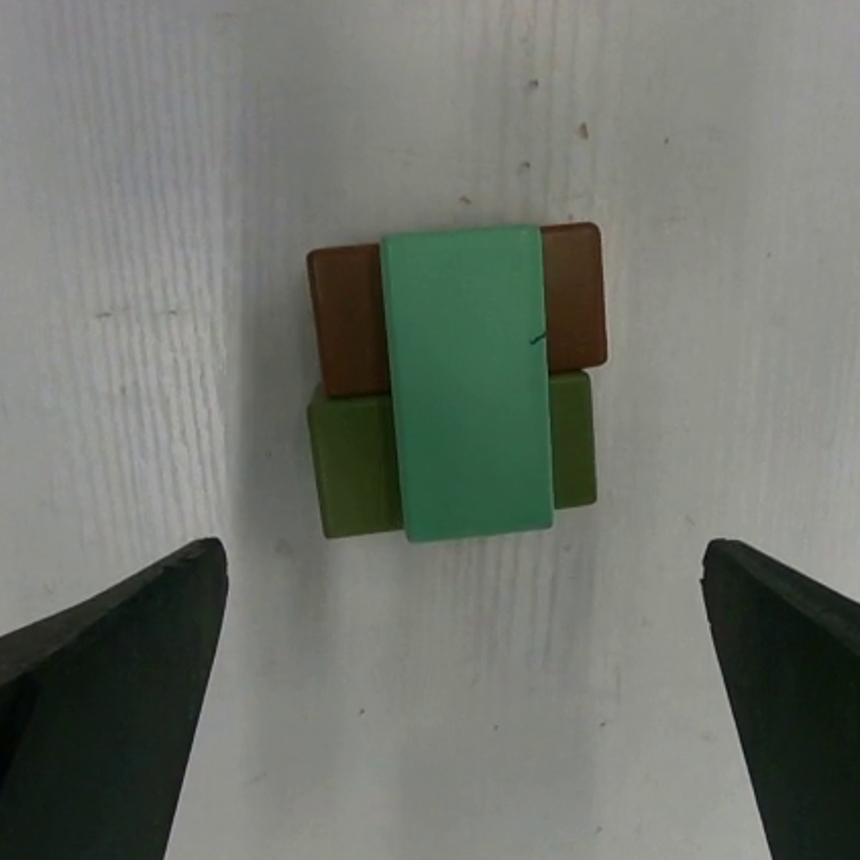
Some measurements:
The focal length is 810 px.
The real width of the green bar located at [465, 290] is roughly 29 mm.
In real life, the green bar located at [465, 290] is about 58 mm long.
